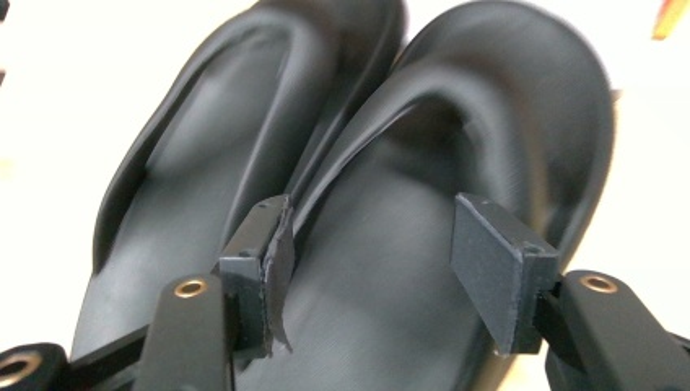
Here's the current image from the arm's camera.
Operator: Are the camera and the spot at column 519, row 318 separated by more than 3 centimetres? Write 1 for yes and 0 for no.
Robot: 1
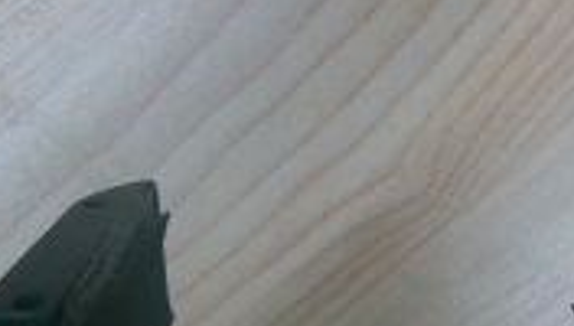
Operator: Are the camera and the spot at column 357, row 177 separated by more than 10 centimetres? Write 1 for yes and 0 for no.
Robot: 1
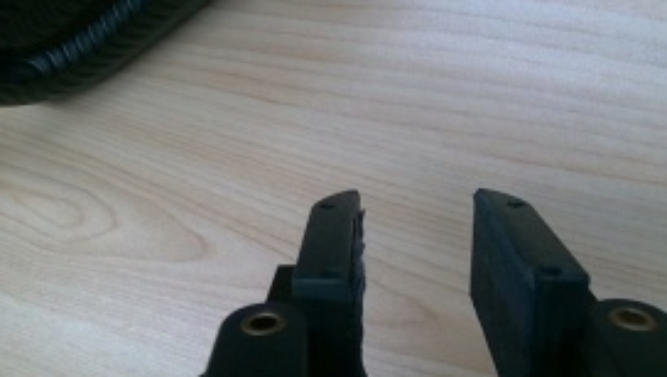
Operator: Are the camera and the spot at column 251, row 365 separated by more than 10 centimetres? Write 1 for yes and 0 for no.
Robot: 0
